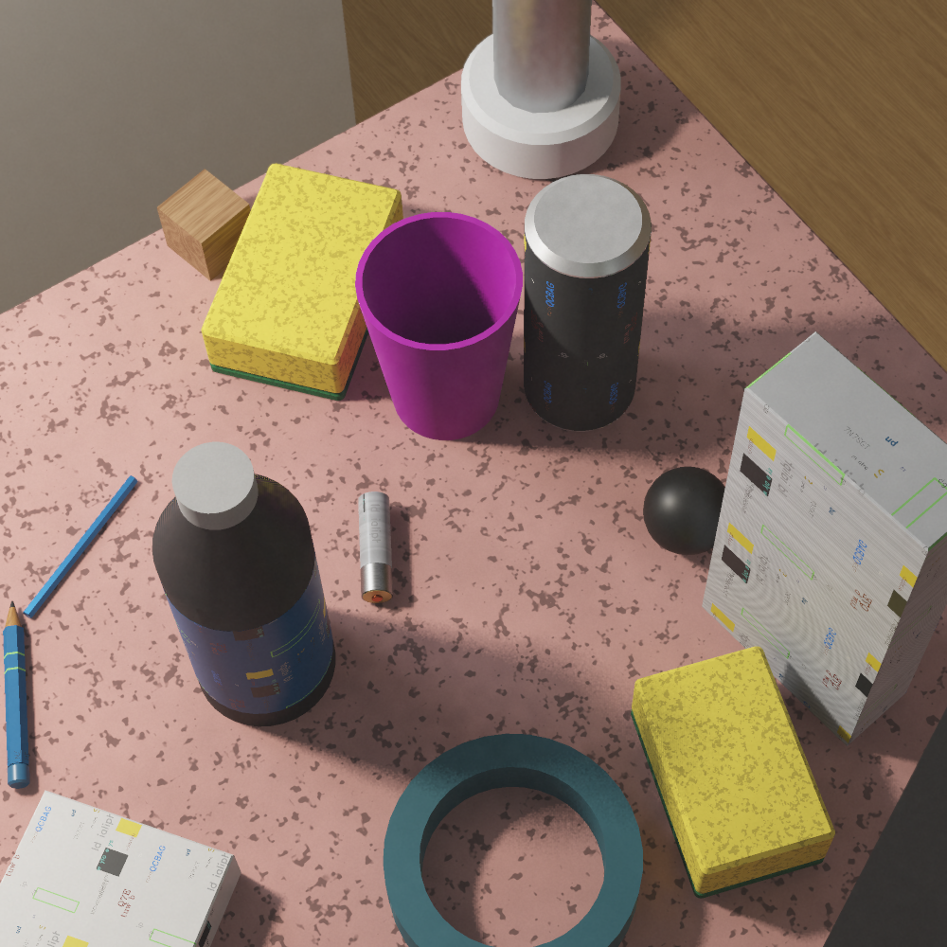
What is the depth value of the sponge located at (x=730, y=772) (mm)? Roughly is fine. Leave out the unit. 778
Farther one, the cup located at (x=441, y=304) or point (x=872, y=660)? cup located at (x=441, y=304)
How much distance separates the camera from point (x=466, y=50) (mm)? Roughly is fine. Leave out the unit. 2091
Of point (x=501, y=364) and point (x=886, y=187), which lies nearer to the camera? point (x=501, y=364)
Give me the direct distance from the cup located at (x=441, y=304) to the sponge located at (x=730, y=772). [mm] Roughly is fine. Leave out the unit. 259
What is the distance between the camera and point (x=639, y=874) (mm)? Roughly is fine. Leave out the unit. 770
